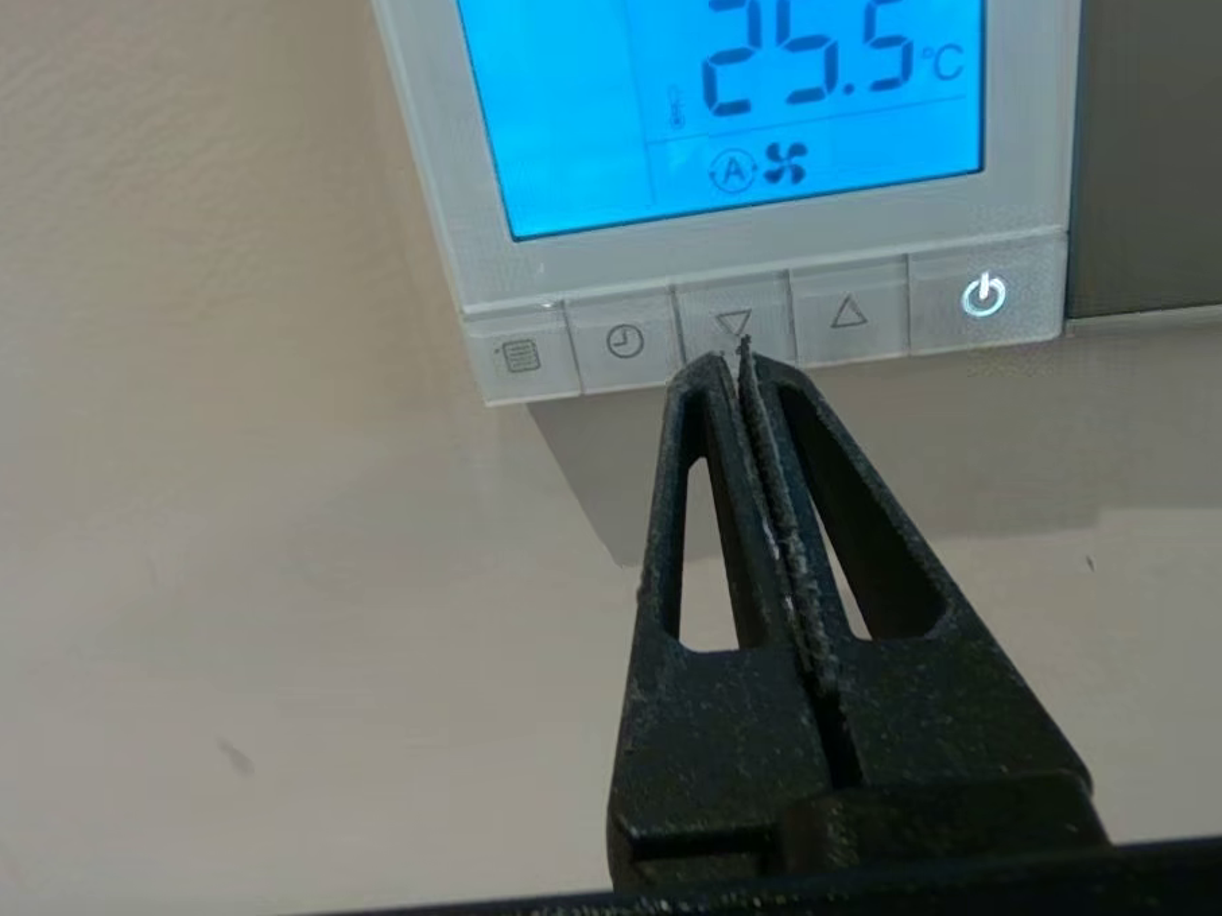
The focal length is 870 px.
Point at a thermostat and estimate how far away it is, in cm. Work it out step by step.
Position in the image: (738, 132)
Endpoints: (421, 175), (1069, 175)
Apparent size = 1069 - 421 = 648 px
Real size ≈ 8.4 cm
Depth = focal length * real size / apparent size = 870 * 8.4 / 648 = 11.3 cm
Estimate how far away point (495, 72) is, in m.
0.11
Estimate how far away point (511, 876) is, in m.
0.21
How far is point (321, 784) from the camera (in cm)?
20.1
